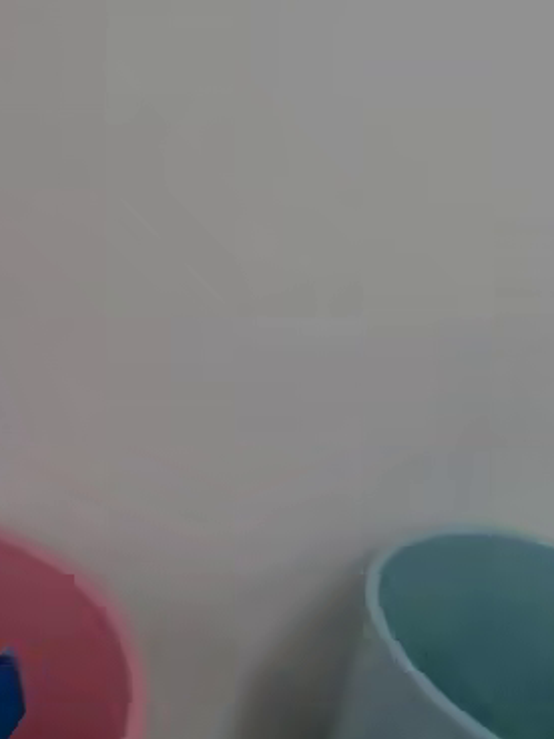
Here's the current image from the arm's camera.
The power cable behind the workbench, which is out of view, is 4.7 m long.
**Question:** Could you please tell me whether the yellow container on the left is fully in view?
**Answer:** It's pink, not yellow, and only partly in view.

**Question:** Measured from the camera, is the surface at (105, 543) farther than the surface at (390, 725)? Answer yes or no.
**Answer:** Yes.

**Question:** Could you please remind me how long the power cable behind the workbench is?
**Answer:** The power cable behind the workbench is 4.7 m long.

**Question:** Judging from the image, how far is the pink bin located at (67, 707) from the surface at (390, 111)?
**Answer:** 0.227 metres.

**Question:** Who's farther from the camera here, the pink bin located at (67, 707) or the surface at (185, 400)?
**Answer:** The surface at (185, 400).

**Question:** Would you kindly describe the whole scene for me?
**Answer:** Two round, open containers sit at the bottom of the view against a plain, pale surface. The one on the left is pink with a bit of something blue at the photo's edge, and the one on the right has a teal inside and a paler rim. Both are only partly in view.

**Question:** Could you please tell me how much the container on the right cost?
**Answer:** I'm sorry, but the photo can't tell me what that container cost.

